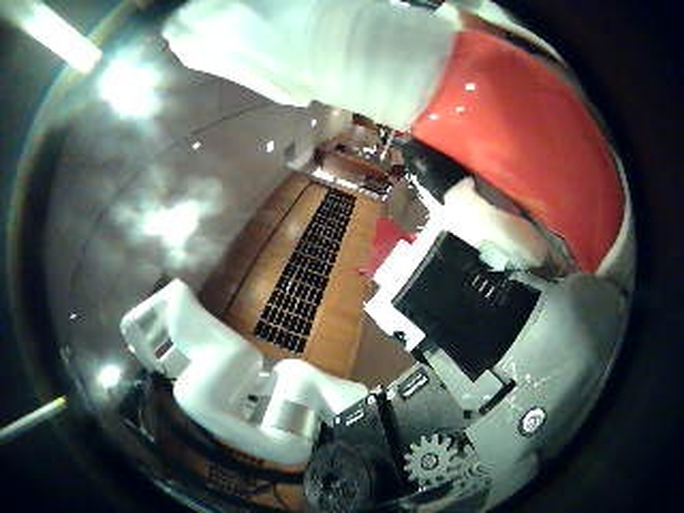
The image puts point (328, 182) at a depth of 4.32 m.
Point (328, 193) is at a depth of 4.19 m.
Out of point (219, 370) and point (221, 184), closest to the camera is point (219, 370).
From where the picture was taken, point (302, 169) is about 4.49 m away.
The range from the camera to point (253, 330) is 2.31 m.
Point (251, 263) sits 2.80 m from the camera.
